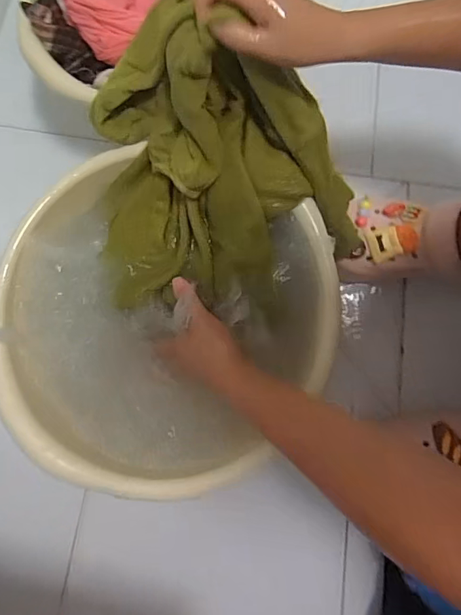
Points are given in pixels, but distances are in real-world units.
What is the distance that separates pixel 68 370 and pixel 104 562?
225mm

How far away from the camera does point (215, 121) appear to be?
417 millimetres

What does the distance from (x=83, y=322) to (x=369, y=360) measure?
14.00 inches

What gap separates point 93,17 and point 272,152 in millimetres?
250

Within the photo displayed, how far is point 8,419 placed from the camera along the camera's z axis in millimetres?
441

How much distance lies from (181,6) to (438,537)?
16.30 inches

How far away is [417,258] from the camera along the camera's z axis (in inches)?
22.11

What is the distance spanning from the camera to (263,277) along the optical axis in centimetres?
47.8

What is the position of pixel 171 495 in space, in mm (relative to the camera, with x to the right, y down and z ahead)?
(-53, 148, 442)

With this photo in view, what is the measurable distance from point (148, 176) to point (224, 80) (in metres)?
0.137

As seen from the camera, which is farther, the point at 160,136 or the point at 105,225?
the point at 105,225

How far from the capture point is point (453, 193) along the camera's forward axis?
0.646 m

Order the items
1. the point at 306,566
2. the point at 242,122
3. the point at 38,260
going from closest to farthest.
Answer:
the point at 242,122 → the point at 38,260 → the point at 306,566

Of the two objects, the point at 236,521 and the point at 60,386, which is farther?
the point at 236,521

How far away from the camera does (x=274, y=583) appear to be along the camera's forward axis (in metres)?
0.602

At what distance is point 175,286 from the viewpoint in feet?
1.608

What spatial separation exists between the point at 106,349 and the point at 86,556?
0.238 m

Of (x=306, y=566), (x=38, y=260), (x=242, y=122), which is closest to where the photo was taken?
(x=242, y=122)

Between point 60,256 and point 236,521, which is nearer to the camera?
point 60,256

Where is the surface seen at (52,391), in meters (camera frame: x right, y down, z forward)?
(-0.176, 0.075, 0.478)

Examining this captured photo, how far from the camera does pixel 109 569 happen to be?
57.6 centimetres

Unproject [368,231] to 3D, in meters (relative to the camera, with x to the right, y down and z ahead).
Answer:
(0.161, -0.097, 0.569)

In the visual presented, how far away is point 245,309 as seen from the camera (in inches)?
18.40
